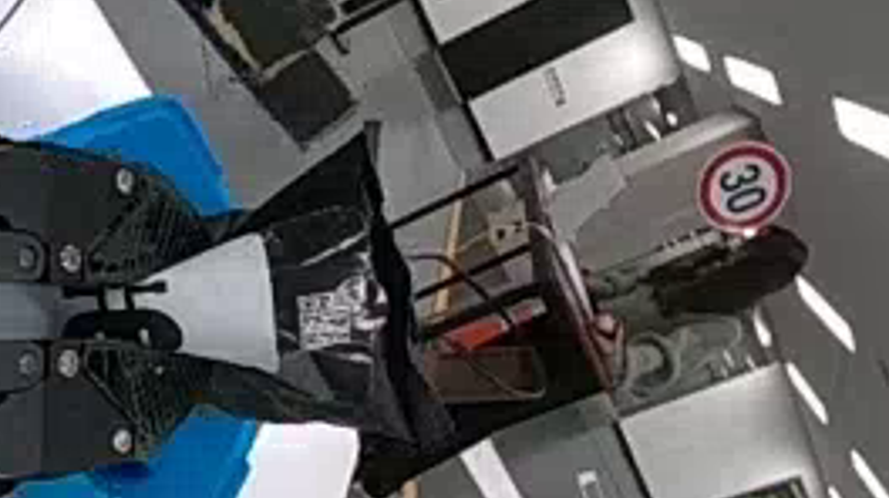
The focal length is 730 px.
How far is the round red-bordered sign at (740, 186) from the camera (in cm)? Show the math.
Real span ≈ 40.4 cm
Edge pixels: (698, 186), (789, 186)
Span in pixels = 789 - 698 = 91 px
Depth = focal length × real span / span in pixels = 730 × 40.4 / 91 = 324.1 cm
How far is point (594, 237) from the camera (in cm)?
551.7
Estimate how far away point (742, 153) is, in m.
3.411
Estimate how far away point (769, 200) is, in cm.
340.4
